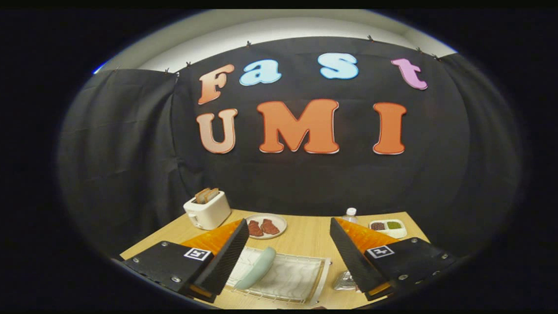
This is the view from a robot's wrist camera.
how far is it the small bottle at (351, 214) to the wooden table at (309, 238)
21.5cm.
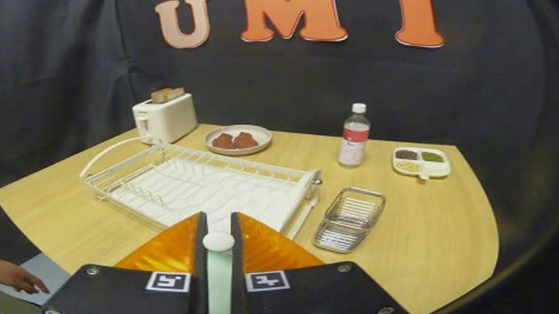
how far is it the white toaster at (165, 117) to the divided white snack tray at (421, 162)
71.3cm.
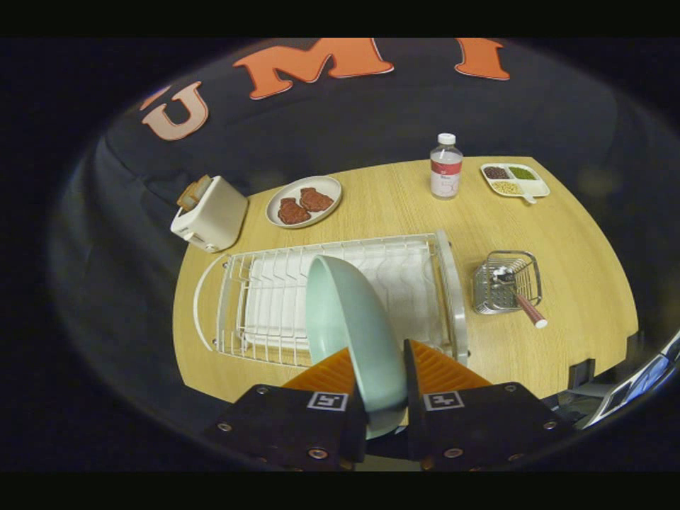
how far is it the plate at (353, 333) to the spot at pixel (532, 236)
43.9cm.
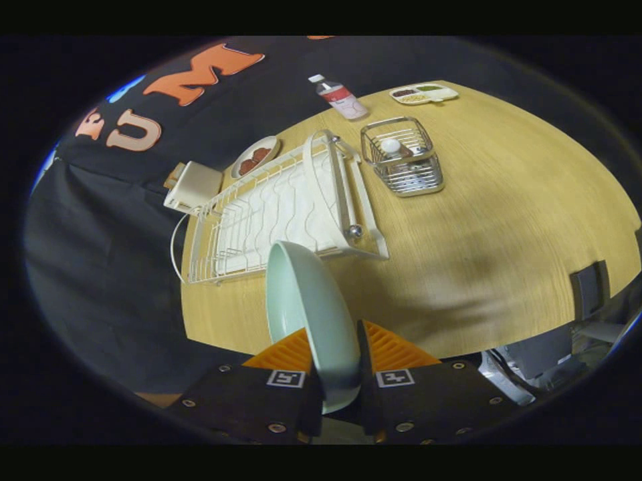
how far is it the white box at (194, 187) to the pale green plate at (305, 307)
67.1cm.
